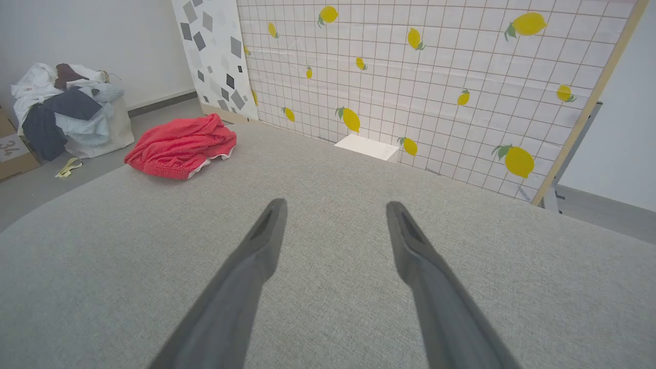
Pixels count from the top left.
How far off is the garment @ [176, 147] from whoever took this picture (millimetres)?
Roughly 384 mm from the viewpoint.
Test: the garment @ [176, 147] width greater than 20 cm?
no
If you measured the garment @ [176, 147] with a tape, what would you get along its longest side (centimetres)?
17.1 cm.
